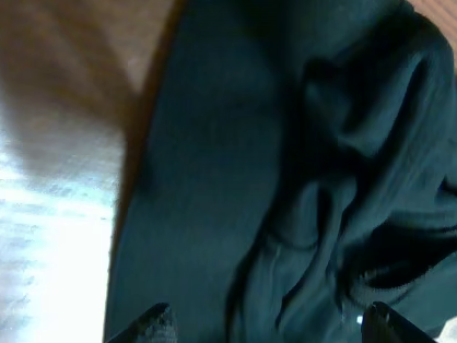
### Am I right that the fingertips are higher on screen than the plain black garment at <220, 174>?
No.

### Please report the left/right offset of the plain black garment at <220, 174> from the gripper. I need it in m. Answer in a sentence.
Lining my fingers up with the plain black garment at <220, 174> takes a sideways move of 0.019 m to the left.

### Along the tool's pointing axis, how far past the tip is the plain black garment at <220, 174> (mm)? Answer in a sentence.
The axial distance from the jaws to the plain black garment at <220, 174> is 57 mm.

